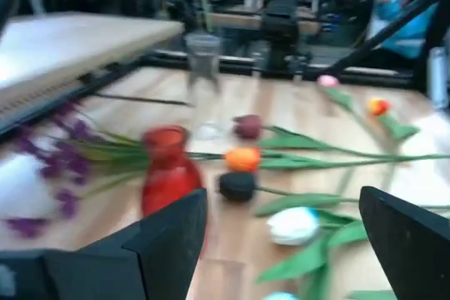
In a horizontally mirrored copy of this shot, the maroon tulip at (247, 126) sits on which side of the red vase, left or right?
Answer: left
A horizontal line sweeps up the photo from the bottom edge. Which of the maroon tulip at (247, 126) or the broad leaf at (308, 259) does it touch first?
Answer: the broad leaf
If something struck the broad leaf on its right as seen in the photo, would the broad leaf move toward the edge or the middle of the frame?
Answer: the middle
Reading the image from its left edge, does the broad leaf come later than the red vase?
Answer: yes
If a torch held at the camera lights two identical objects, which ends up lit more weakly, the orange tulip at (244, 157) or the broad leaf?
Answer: the orange tulip
